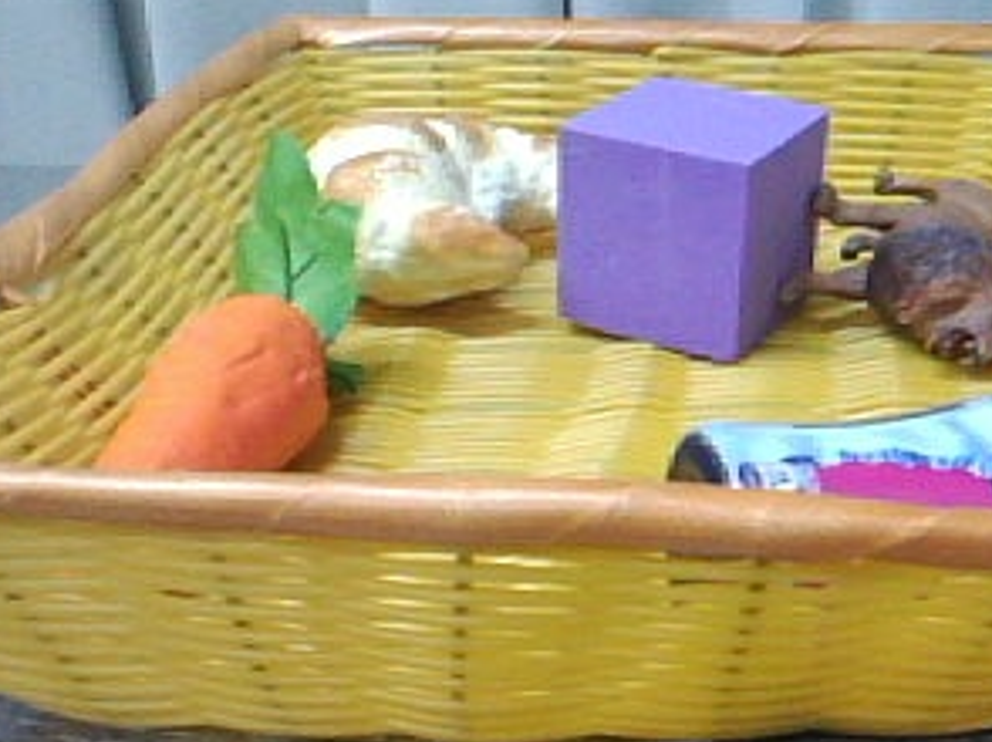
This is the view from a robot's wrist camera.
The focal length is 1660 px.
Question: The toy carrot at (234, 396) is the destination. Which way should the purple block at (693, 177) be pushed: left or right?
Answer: left

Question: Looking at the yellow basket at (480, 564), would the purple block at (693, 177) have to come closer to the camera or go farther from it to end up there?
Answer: closer

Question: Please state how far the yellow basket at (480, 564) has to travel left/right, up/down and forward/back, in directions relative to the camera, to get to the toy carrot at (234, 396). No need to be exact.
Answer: 7 centimeters to the left, 4 centimeters up, 12 centimeters forward

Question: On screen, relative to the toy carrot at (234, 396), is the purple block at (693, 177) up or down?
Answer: up

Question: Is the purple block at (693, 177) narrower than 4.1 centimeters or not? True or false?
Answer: false

